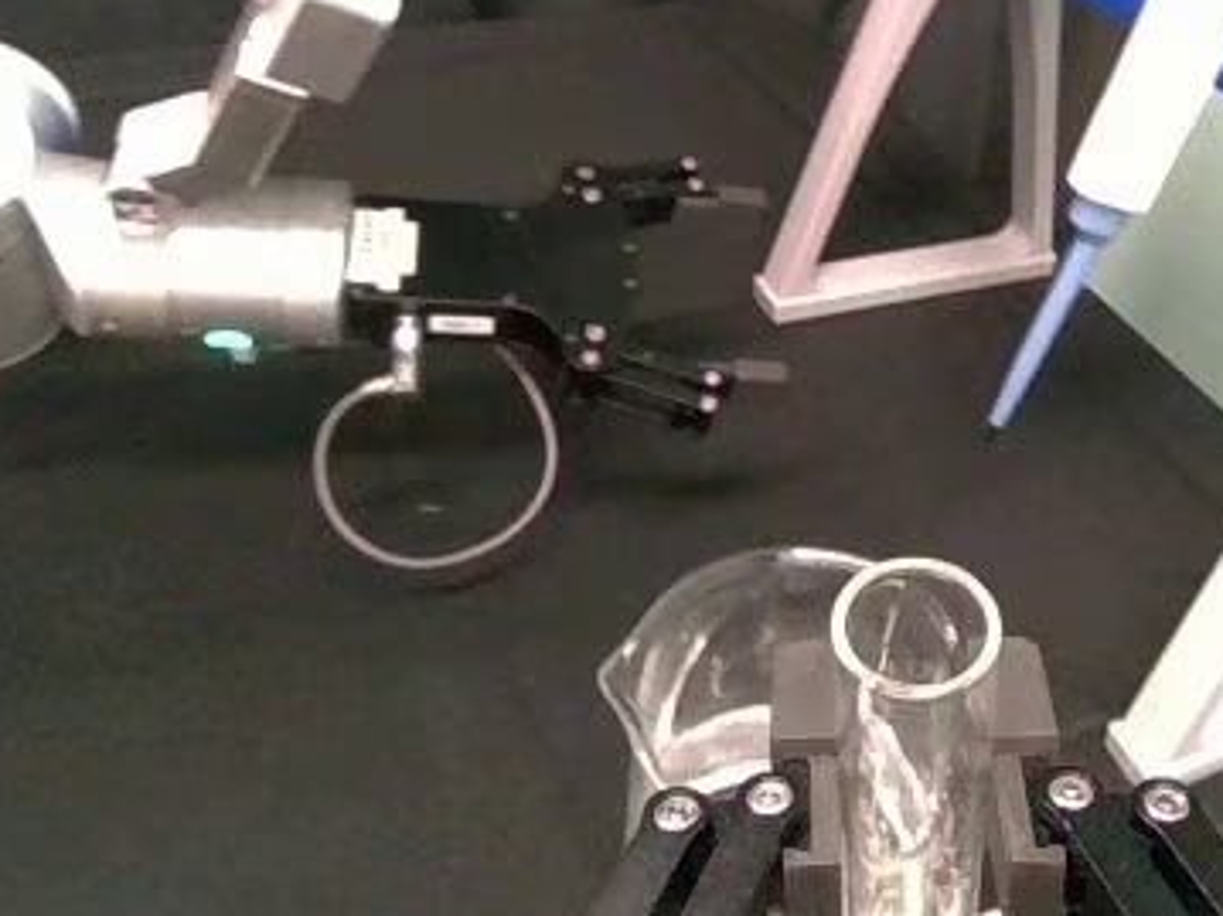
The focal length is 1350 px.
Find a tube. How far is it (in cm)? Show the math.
Position in the image: (901, 822)
Edge pixels: (839, 755), (989, 755)
Apparent size = 989 - 839 = 150 px
Real size ≈ 1.6 cm
Depth = focal length * real size / apparent size = 1350 * 1.6 / 150 = 14.4 cm
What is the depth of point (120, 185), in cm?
39.1
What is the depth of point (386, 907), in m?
0.388
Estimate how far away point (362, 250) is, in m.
0.444
